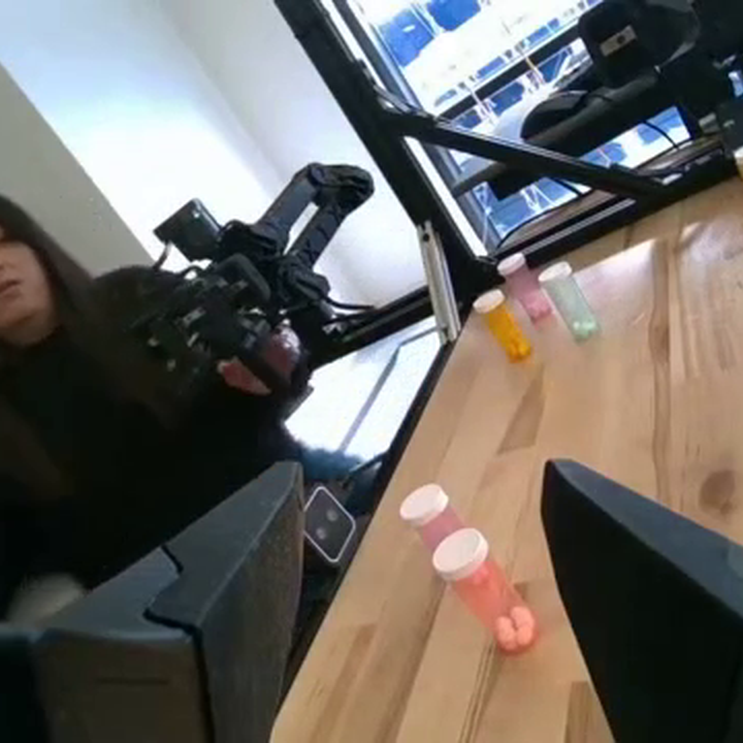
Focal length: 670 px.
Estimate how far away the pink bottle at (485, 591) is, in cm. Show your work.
Physical size ≈ 6.4 cm
Endpoints: (449, 536), (524, 650)
Apparent size = sqrt((524 - 449)^2 + (650 - 536)^2) = 136 px
Distance from the camera = focal length * physical size / apparent size = 670 * 6.4 / 136 = 31.5 cm
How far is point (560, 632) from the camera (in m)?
0.317
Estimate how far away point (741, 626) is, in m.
0.059
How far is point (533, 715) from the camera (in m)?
0.289
